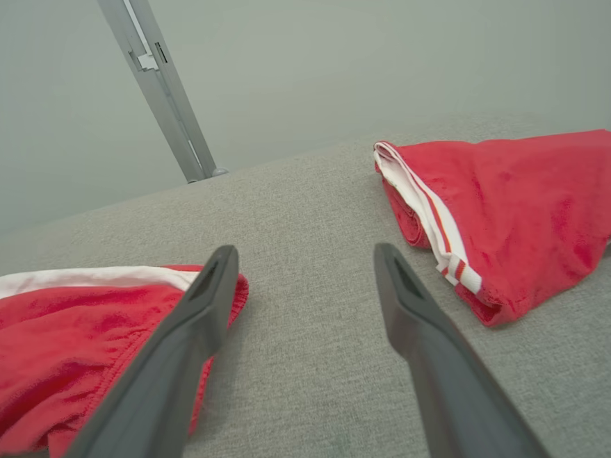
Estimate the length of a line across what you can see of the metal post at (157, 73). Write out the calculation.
Physical span ≈ 7.1 cm
Opposite edges: (138, 83), (174, 66)
Span in pixels = sqrt((174 - 138)^2 + (83 - 66)^2) = 40 px
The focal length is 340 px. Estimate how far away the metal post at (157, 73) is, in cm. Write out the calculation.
Distance = focal length * physical span / span in pixels = 340 * 7.1 / 40 = 60.4 cm
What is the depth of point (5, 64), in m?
0.55
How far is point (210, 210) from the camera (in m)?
0.35
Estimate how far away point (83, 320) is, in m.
0.22
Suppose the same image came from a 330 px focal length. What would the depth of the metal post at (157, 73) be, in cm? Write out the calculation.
Distance = focal length * physical span / span in pixels = 330 * 7.1 / 40 = 58.6 cm
